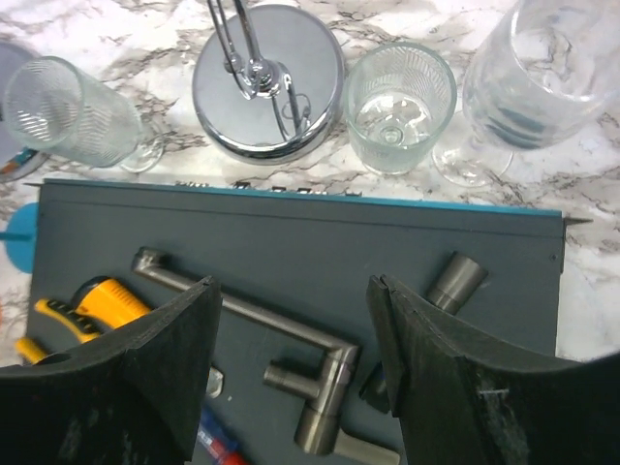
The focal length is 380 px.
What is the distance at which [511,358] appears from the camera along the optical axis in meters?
0.068

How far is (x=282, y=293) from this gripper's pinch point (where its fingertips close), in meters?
0.159

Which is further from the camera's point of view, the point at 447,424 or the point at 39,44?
the point at 39,44

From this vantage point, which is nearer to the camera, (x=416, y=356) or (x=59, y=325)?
(x=416, y=356)

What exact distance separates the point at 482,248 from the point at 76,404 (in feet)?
0.911

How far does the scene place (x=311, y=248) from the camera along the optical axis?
0.994 feet

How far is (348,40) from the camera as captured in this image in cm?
35.2

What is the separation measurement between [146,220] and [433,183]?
0.252 metres

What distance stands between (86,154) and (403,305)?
0.287 meters

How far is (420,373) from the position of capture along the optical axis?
3.48 inches

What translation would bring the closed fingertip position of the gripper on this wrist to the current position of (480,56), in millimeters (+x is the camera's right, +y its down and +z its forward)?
(92, -111, 44)

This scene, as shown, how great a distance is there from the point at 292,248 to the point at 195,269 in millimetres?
84

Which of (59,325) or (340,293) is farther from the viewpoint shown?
(59,325)

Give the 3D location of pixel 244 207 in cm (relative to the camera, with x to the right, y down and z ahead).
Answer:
(-5.6, -2.3, 31.4)

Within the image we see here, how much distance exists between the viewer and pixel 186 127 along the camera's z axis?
0.373 metres

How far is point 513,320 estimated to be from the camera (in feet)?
0.906

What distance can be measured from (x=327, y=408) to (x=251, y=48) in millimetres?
287

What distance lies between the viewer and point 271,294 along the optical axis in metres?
0.306

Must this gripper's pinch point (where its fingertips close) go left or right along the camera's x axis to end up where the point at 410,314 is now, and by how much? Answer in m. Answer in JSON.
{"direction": "right", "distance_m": 0.032}

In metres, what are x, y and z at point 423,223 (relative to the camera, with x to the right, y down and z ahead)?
(0.085, -0.009, 0.290)

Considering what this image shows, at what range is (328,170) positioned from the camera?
34.9cm

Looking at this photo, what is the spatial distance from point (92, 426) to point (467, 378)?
6.3 centimetres

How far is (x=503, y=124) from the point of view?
7.59 inches

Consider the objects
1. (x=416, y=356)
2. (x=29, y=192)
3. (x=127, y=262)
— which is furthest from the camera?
(x=29, y=192)

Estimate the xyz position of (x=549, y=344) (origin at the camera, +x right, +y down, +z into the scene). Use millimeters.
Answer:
(171, 79, 271)

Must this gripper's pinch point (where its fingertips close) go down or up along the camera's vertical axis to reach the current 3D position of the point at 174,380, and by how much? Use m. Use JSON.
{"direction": "down", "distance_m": 0.019}

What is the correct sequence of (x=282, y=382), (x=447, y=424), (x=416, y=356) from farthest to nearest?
(x=282, y=382) > (x=416, y=356) > (x=447, y=424)
